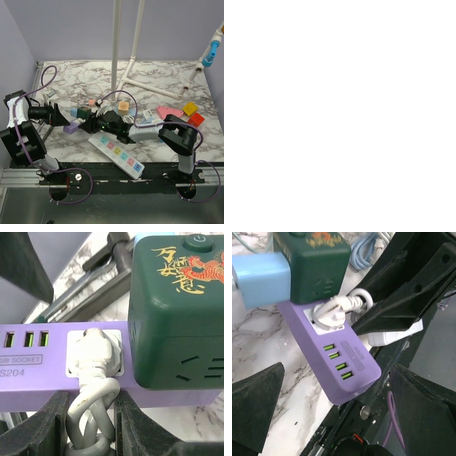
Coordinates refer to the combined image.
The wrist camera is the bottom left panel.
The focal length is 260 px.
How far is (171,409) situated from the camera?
23.8cm

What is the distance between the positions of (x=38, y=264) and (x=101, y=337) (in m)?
0.087

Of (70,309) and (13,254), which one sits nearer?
(13,254)

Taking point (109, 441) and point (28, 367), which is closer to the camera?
point (109, 441)

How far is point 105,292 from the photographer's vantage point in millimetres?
325

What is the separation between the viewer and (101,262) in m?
0.373

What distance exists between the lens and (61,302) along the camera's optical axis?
0.403m

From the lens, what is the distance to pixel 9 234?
18.6 cm

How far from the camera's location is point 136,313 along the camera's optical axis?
124mm

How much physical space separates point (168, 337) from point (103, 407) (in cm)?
4.6

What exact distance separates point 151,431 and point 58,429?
0.039 meters

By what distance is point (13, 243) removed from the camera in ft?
0.616

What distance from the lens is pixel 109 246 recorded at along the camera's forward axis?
35.2cm

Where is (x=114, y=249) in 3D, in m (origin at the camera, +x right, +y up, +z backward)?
(0.003, 0.120, -0.342)

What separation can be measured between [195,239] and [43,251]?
415 mm

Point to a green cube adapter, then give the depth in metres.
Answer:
[201,315], 0.096 metres

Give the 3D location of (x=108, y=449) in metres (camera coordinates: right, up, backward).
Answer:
(-0.002, -0.048, -0.116)

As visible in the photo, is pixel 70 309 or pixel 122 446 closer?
pixel 122 446

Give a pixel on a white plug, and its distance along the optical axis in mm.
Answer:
(95,354), 136 mm
